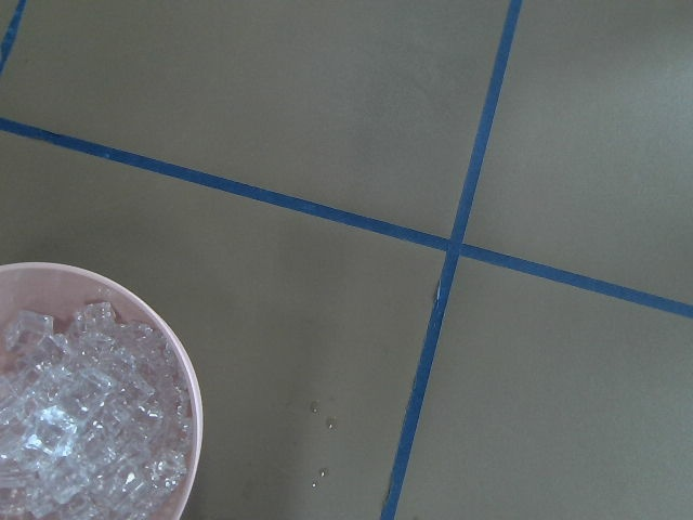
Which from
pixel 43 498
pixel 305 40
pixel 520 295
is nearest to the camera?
pixel 43 498

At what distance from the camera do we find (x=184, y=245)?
396mm

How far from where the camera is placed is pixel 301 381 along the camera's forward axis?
38.3 cm

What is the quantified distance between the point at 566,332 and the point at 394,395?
145 mm

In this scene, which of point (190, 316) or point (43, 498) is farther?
point (190, 316)

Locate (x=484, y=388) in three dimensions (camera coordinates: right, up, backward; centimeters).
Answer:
(10.5, -10.0, -38.6)

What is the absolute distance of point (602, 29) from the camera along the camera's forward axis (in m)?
0.43

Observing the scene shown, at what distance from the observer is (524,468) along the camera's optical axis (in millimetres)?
379

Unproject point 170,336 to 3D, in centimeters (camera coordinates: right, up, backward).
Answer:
(-10.6, -4.6, -29.8)

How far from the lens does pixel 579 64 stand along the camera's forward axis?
1.400 ft

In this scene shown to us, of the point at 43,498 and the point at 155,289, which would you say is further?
the point at 155,289

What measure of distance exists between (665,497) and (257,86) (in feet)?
1.50

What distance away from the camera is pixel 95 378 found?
339 mm

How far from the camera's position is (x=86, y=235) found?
39.6 centimetres

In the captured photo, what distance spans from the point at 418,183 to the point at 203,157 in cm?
17.6

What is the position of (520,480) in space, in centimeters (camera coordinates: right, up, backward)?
(13.0, -16.8, -37.8)

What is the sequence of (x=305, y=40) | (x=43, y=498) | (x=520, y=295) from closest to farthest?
(x=43, y=498) → (x=520, y=295) → (x=305, y=40)

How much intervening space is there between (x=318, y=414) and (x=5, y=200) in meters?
0.30

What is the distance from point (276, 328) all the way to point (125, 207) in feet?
0.51

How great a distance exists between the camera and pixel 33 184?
400 mm

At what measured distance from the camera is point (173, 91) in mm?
414

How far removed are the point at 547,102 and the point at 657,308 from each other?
0.623 ft

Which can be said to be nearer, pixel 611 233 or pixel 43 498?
pixel 43 498
